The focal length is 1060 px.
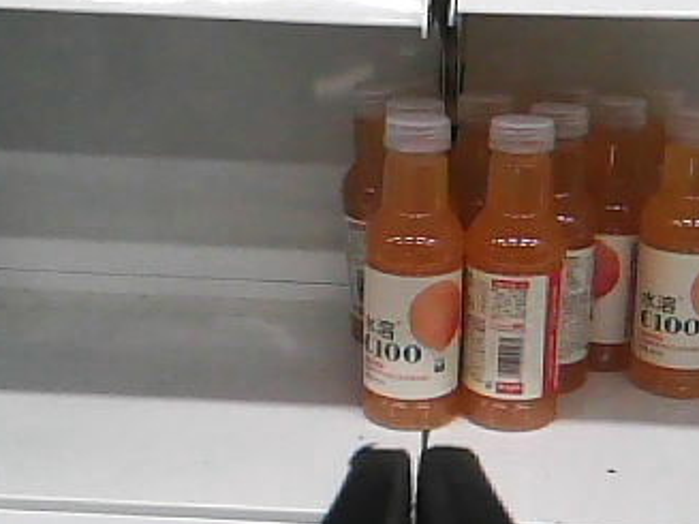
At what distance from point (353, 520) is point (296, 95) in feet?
2.533

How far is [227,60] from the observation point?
84.9 centimetres

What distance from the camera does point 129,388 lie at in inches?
28.64

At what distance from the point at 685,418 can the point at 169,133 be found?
1.513 ft

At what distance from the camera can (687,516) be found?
0.568 meters

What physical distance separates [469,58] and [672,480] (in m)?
0.377

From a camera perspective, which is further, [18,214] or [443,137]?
[18,214]

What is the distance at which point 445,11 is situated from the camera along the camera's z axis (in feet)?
1.598

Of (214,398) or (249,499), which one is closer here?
(249,499)

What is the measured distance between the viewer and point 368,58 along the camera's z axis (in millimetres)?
836

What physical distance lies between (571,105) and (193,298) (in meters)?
0.366

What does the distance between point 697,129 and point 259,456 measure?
346 millimetres

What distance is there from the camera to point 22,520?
0.584 meters

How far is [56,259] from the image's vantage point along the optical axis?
0.912 metres

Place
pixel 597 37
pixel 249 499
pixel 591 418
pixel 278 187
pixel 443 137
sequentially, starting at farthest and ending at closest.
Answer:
pixel 278 187
pixel 597 37
pixel 591 418
pixel 443 137
pixel 249 499

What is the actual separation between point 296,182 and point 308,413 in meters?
0.246

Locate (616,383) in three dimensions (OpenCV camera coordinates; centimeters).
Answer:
(18.7, 8.6, 73.3)

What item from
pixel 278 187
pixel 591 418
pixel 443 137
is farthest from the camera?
pixel 278 187

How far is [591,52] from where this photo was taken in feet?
2.681

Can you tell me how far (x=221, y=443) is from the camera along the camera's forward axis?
0.651 meters

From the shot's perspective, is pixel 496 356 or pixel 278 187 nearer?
pixel 496 356

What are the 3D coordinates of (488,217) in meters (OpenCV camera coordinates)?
(0.084, -0.027, 0.642)

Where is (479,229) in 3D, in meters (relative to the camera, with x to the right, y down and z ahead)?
(0.080, -0.020, 0.645)
